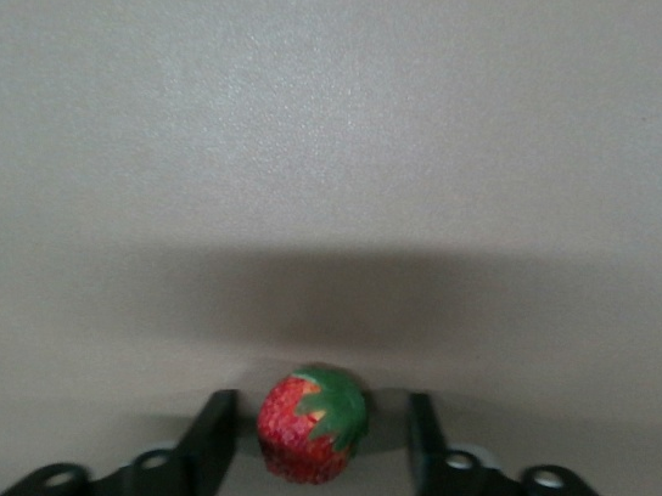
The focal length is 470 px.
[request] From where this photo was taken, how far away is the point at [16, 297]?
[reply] It's about 153 mm away.
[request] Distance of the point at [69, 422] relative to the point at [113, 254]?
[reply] That's roughly 58 mm.
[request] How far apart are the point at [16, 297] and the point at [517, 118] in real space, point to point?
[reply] Approximately 168 mm.
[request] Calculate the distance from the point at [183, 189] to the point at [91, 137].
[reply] About 32 mm, straight-line.
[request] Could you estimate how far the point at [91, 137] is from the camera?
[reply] The depth is 146 mm.
